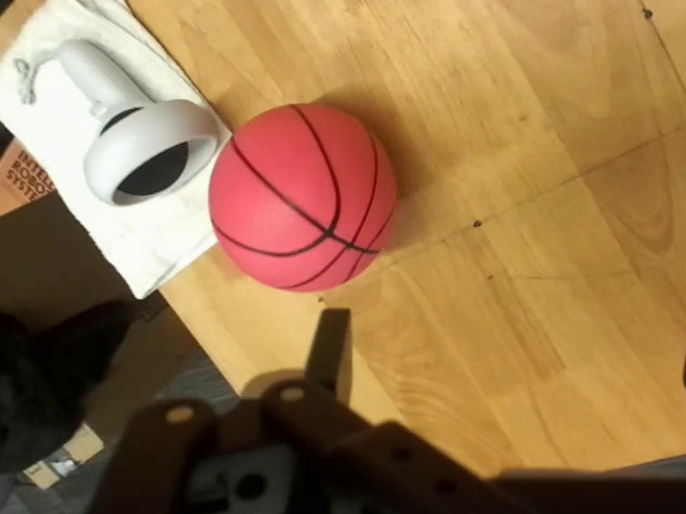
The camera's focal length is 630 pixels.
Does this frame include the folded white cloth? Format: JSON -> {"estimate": true}
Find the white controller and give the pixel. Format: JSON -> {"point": [147, 125]}
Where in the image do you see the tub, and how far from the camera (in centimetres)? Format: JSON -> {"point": null, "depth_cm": null}
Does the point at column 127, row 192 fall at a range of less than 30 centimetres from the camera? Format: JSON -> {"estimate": false}
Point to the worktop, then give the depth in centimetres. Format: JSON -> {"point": [503, 113], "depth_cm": 39}
